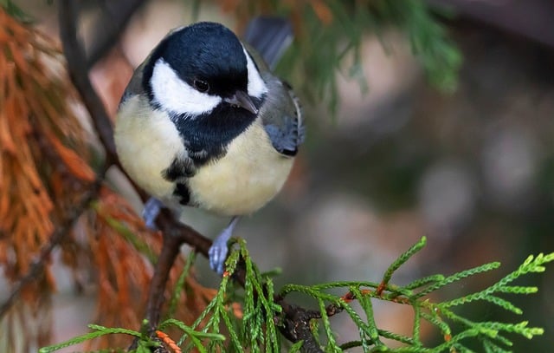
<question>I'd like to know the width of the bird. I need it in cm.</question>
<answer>5.2 centimeters.</answer>
